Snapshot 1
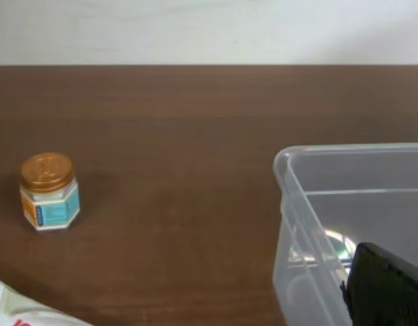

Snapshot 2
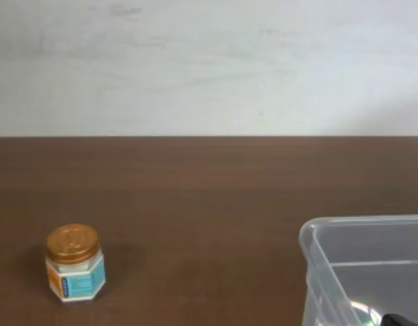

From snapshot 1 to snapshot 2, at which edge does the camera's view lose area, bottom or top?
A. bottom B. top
A.
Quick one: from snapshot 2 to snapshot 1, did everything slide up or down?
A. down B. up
B.
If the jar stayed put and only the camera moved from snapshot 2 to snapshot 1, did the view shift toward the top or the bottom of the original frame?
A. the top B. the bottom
B.
